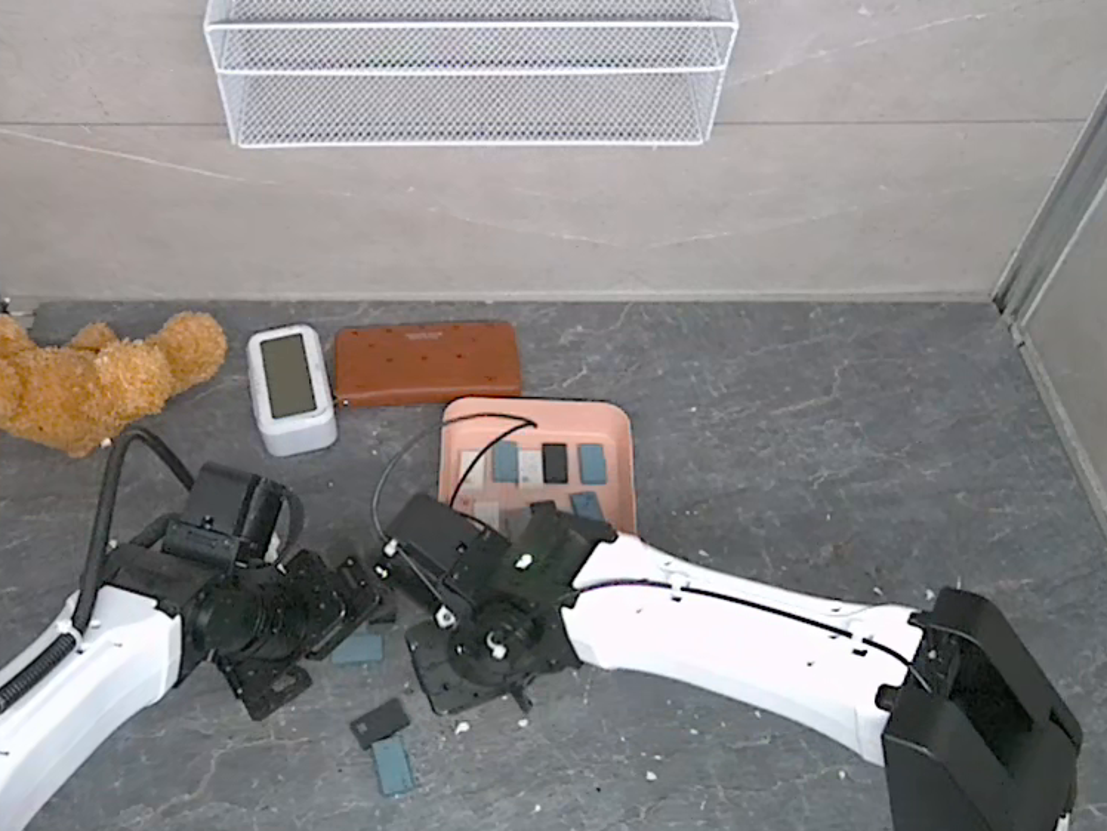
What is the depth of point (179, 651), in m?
0.612
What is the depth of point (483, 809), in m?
0.877
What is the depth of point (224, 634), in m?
0.662
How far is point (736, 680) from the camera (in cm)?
55.1
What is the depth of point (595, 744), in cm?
91.2
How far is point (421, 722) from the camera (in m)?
0.923
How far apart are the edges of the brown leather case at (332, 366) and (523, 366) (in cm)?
20.3
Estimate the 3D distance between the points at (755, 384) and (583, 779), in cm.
48.2
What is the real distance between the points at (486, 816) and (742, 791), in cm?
21.2
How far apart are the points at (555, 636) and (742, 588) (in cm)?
10.9
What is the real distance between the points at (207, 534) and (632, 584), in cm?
27.8
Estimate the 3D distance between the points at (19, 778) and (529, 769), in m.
0.504
